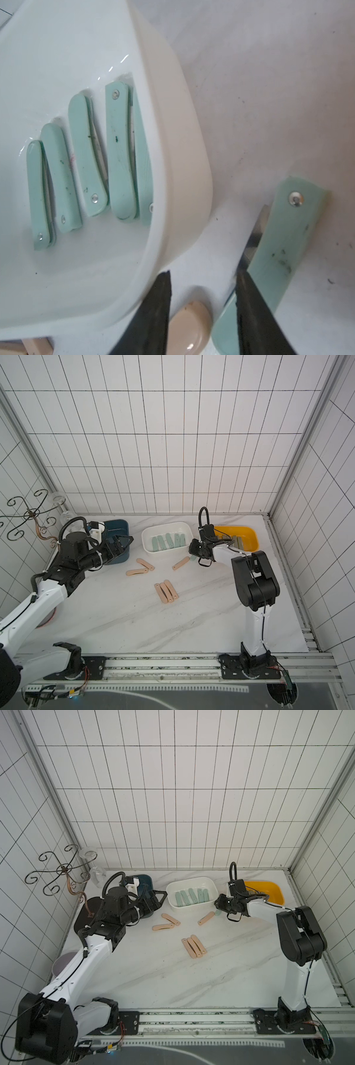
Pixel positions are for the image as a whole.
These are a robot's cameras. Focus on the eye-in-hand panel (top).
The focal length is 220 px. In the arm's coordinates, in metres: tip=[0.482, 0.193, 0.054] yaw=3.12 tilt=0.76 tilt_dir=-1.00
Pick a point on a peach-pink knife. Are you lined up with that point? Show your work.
Peach-pink knife: pixel (189, 329)
Spot straight below the gripper: (231, 264)
Gap right in the picture ≈ -0.021 m
Gap up in the picture ≈ -0.031 m
Picture right, in the arm's axes = (cos(yaw), sin(yaw)) = (cos(3.12), sin(3.12)) = (-1.000, 0.022)
Picture up, in the arm's axes = (-sin(yaw), cos(yaw)) = (-0.022, -1.000)
Move = gap right × picture right + gap up × picture up = -0.021 × (-1.000, 0.022) + (-0.031) × (-0.022, -1.000) = (0.022, 0.031) m
New position = tip + move = (0.482, 0.193) + (0.022, 0.031) = (0.504, 0.224) m
Length of the move = √(0.022² + 0.031²) = 0.038 m
Lined up (within 0.02 m)? 0.038 ≥ 0.02, so no
